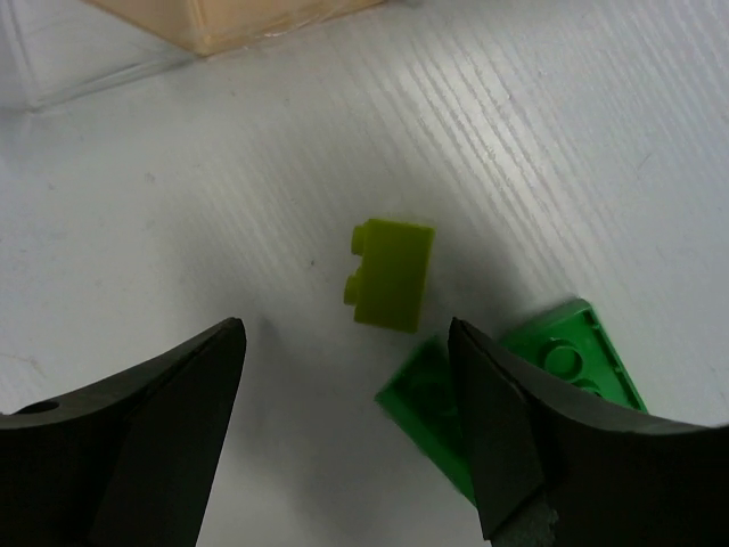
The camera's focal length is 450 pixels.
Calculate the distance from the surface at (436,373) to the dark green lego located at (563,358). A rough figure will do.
About 0.04 meters apart.
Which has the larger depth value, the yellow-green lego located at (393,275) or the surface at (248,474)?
Farther: the surface at (248,474)
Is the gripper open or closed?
It is open.
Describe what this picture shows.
A small yellow-green toy brick lies on a pale surface in front of two black gripper fingers, with darker green bricks at the lower right and part of a clear container at the top left.
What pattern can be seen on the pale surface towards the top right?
Fine, roughly parallel lines
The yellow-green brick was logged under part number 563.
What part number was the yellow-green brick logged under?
The yellow-green brick was logged under part number 563.
